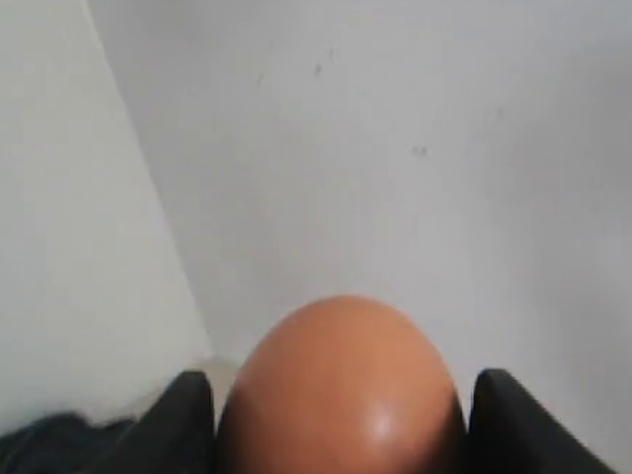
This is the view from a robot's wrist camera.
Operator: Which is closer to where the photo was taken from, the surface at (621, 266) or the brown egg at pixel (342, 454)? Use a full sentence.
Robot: Of the surface at (621, 266) and the brown egg at pixel (342, 454), the shallower in depth is the brown egg at pixel (342, 454).
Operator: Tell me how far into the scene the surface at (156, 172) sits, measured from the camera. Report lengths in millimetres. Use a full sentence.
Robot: Along the camera's viewing axis, the surface at (156, 172) is 1008 millimetres out.
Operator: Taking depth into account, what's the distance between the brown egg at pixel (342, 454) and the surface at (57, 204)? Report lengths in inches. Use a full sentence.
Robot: Measured in 3D, the distance from the brown egg at pixel (342, 454) to the surface at (57, 204) is 36.8 inches.
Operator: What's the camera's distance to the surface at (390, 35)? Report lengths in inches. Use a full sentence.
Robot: From the viewpoint of this photo, the surface at (390, 35) is 23.8 inches away.
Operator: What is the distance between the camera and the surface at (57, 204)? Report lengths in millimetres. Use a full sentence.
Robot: Looking through the camera, the surface at (57, 204) is about 967 millimetres away.
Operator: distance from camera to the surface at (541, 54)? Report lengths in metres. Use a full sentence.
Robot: The camera sees the surface at (541, 54) at a depth of 0.509 metres.
